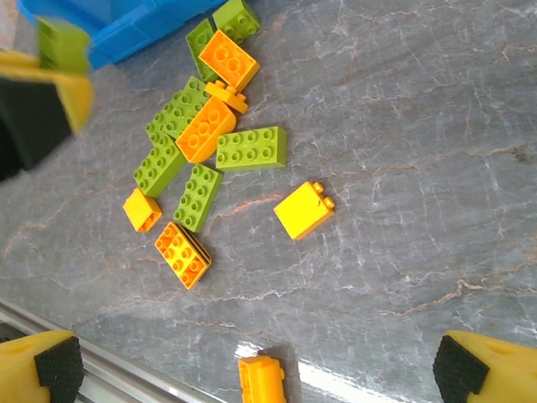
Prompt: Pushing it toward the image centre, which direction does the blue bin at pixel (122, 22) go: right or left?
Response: right

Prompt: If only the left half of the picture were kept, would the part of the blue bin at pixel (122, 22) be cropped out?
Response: no

